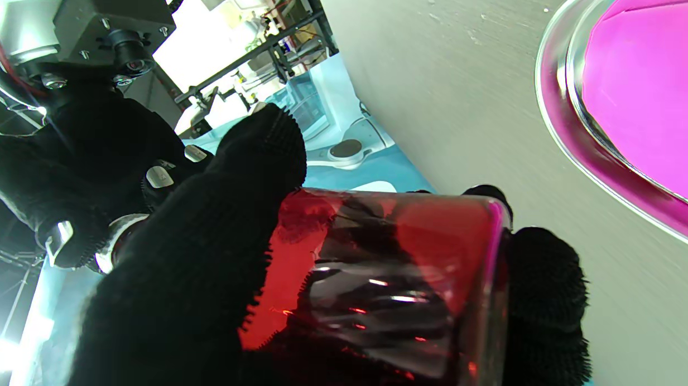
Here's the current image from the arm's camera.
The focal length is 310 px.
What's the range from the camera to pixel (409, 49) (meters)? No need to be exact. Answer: 0.43m
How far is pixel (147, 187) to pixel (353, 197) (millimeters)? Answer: 150mm
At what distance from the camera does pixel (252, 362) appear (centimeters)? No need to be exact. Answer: 7cm
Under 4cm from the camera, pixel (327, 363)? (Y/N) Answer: N
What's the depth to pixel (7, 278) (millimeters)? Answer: 2343mm
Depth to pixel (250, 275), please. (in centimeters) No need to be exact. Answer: 7cm
